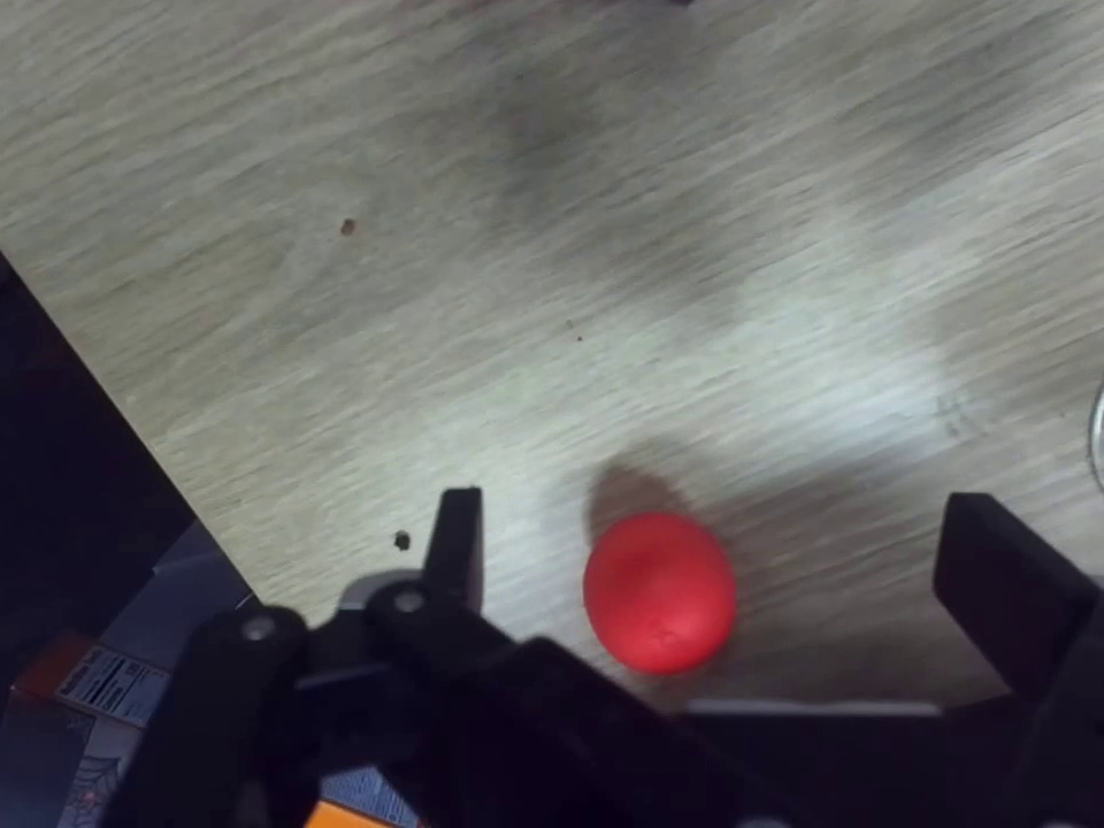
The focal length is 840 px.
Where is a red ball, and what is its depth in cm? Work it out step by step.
Pixel: (659, 591)
Opposite edges: (660, 511), (660, 675)
Size in pixels = 675 − 511 = 164 px
Physical size ≈ 4.1 cm
Distance from the camera = focal length × physical size / size in pixels = 840 × 4.1 / 164 = 21.0 cm
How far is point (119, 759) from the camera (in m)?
0.447
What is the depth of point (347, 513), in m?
0.240
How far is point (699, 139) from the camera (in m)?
0.205
